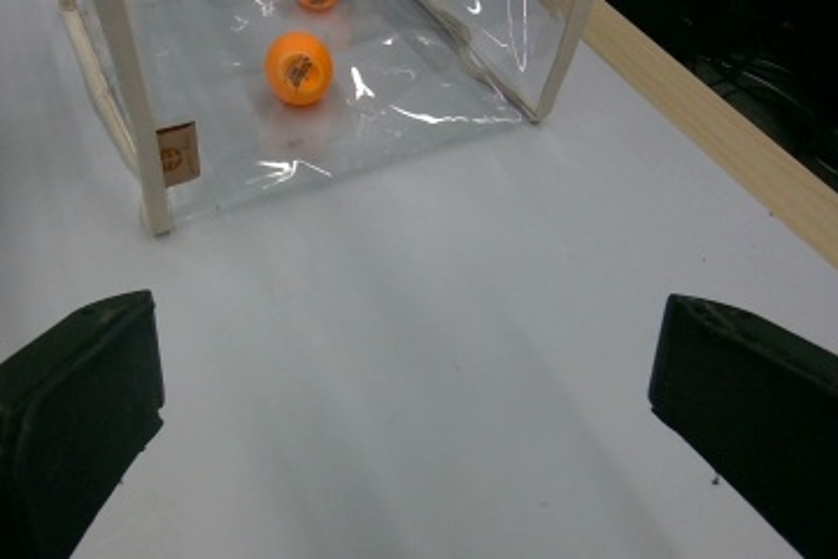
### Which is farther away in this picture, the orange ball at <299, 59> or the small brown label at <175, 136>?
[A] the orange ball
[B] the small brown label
A

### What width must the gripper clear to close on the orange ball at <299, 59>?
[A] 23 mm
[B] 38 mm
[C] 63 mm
B

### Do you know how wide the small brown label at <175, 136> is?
16 mm

